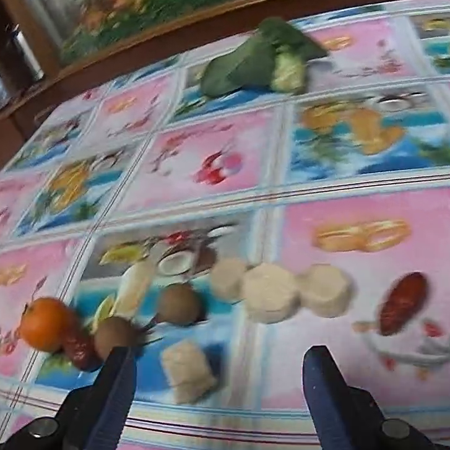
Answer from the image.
Q: Suppose the pale ribbed chunk is dragged straight away from the lone red date. Which way does it move in the camera's view, left or right?
A: left
Q: Suppose a toss meant for the lone red date hit the pale ribbed chunk instead. Did it go wide to the left or right of the target, as seen by the camera?
A: left
Q: Reading the image from its top edge downward, does the lone red date come after the pale ribbed chunk?
A: no
